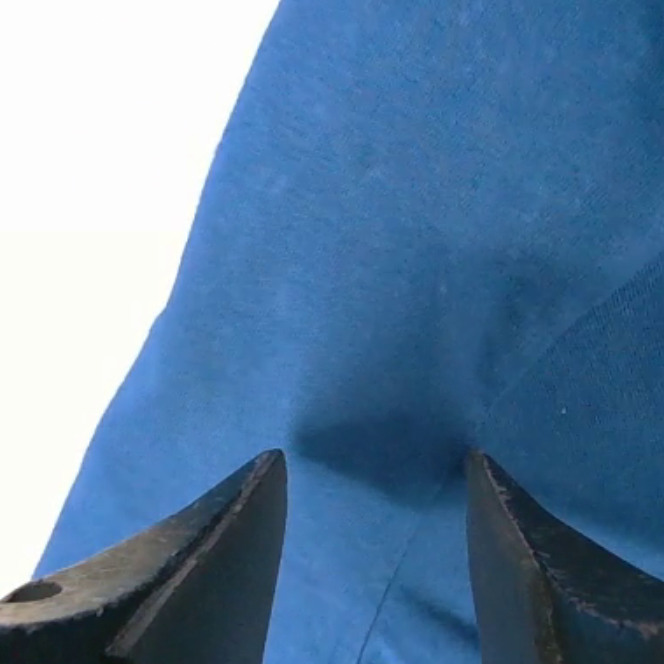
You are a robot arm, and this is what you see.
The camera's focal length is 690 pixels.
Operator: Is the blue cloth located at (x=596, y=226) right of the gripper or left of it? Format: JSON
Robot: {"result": "right"}
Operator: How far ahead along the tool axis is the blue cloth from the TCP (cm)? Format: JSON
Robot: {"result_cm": 1.9}
